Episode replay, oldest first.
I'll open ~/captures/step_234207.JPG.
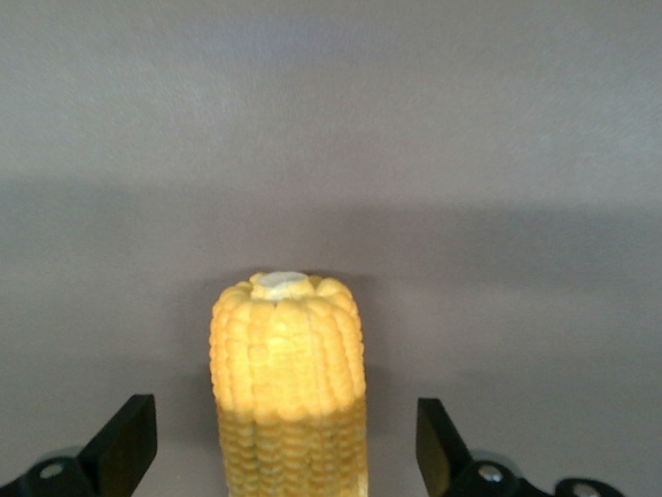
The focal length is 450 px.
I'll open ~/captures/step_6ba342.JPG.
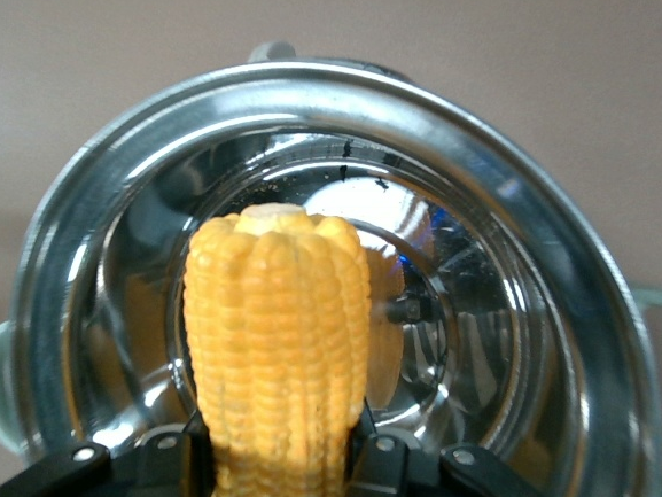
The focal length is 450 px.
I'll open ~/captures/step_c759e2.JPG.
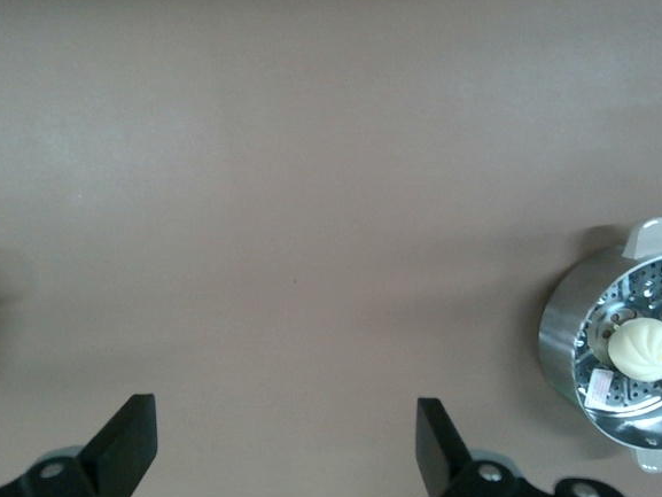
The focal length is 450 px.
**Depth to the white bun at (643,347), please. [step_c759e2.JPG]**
about 552 mm

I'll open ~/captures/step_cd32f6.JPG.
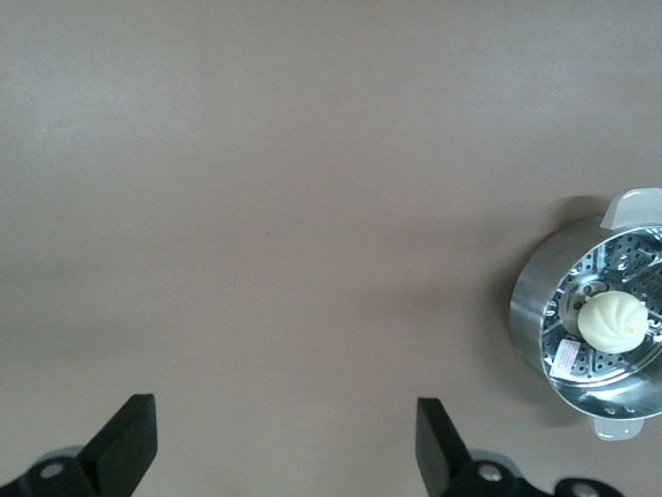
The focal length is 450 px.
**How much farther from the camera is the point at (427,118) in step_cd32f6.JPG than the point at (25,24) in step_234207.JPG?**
364 mm

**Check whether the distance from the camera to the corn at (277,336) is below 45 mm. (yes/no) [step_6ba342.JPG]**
no

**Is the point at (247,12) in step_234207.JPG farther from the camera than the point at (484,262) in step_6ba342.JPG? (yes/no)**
no

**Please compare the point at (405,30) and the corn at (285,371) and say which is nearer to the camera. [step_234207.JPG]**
the corn at (285,371)

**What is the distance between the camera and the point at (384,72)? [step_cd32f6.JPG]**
about 501 mm

